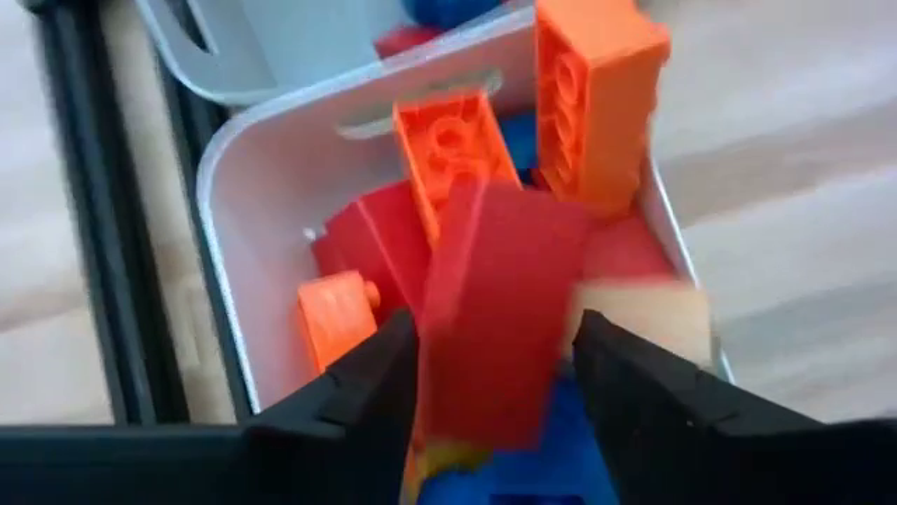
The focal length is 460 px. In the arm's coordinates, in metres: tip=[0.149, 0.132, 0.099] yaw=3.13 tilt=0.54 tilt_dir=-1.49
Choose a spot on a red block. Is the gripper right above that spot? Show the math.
Red block: pixel (506, 264)
Going straight down, the gripper lands at: (494, 335)
Error right in the picture ≈ 0.003 m
Error up in the picture ≈ 0.015 m
Picture right, in the arm's axes = (cos(yaw), sin(yaw)) = (cos(3.13), sin(3.13)) = (-1.000, 0.012)
Picture up, in the arm's axes = (-sin(yaw), cos(yaw)) = (-0.012, -1.000)
Move = error right × picture right + error up × picture up = 0.003 × (-1.000, 0.012) + 0.015 × (-0.012, -1.000) = (-0.003, -0.015) m
Target = tip + move = (0.149, 0.132) + (-0.003, -0.015) = (0.146, 0.117) m
Length of the move = √((-0.003)² + (-0.015)²) = 0.015 m
Lined up (within 0.02 m)? 0.015 < 0.02, so yes
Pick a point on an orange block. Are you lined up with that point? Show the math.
Orange block: pixel (453, 146)
Going straight down, the gripper lands at: (494, 335)
Error right in the picture ≈ -0.011 m
Error up in the picture ≈ 0.062 m
Picture right, in the arm's axes = (cos(yaw), sin(yaw)) = (cos(3.13), sin(3.13)) = (-1.000, 0.012)
Picture up, in the arm's axes = (-sin(yaw), cos(yaw)) = (-0.012, -1.000)
Move = error right × picture right + error up × picture up = -0.011 × (-1.000, 0.012) + 0.062 × (-0.012, -1.000) = (0.010, -0.062) m
Target = tip + move = (0.149, 0.132) + (0.010, -0.062) = (0.159, 0.070) m
Length of the move = √(0.010² + (-0.062)²) = 0.063 m
Lined up (within 0.02 m)? 0.063 ≥ 0.02, so no
